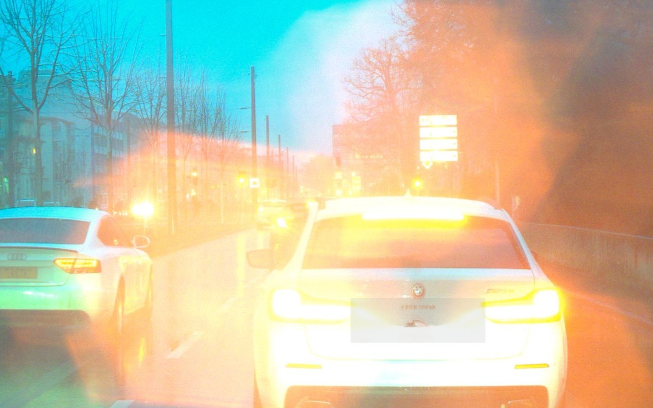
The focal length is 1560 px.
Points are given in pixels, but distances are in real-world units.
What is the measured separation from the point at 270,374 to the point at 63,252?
690 cm

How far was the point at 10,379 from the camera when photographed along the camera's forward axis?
1469 cm

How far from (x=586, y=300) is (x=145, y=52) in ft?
115

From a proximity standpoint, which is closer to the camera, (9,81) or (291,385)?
(291,385)

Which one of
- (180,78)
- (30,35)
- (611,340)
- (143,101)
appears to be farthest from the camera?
(180,78)

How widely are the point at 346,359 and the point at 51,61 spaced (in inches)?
975

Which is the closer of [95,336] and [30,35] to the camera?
[95,336]

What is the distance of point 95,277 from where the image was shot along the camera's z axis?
14.9 m

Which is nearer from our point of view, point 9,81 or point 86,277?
point 86,277

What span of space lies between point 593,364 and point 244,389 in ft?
5.98

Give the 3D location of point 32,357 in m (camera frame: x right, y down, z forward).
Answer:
(-2.78, 1.44, 14.69)

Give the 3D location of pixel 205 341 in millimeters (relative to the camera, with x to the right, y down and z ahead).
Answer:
(-641, 721, 8207)

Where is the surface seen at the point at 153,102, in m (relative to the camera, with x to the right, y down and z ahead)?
(-4.69, -2.74, 42.13)

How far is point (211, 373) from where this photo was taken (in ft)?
26.7

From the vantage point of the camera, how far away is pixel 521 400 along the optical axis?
811 cm

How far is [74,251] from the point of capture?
14.8m

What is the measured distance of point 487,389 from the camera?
8.09 metres

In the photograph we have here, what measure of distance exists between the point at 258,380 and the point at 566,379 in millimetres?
1614

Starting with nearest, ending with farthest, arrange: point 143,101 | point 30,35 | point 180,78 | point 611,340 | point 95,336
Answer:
point 611,340, point 95,336, point 30,35, point 143,101, point 180,78

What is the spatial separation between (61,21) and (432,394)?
25.1 m

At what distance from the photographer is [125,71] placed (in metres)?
42.1

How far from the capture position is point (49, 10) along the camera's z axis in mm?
31894

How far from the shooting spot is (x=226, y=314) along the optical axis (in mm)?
8268
